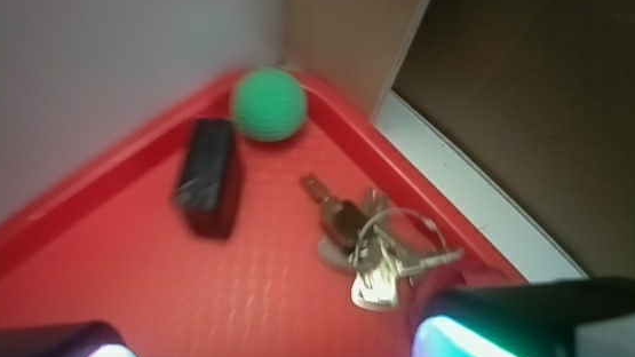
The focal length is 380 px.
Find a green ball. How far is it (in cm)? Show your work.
Location: (268, 97)
Edges: (231, 104), (306, 104)
Size in the image = 306 - 231 = 75 px
Real size ≈ 3.8 cm
Depth = focal length * real size / size in the image = 380 * 3.8 / 75 = 19.3 cm
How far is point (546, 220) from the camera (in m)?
0.21
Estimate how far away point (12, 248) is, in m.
0.19
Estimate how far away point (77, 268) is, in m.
0.19
